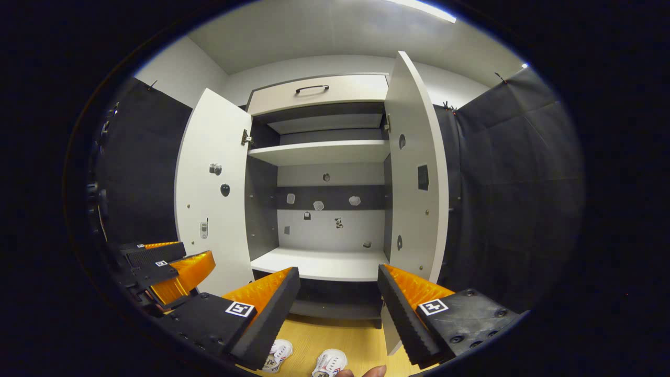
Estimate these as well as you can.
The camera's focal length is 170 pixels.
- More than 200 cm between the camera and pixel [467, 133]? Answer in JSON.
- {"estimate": false}
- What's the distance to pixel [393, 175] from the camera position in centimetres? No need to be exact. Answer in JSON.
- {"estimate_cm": 43}
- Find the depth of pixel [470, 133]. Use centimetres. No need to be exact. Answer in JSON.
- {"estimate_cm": 81}
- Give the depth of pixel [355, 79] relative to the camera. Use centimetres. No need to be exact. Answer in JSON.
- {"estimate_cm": 47}
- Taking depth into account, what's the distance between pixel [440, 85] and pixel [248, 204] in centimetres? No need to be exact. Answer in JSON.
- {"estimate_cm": 181}
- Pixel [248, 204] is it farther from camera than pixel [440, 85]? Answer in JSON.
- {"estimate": false}
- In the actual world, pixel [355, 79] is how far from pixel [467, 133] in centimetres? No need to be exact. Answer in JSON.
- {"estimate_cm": 93}
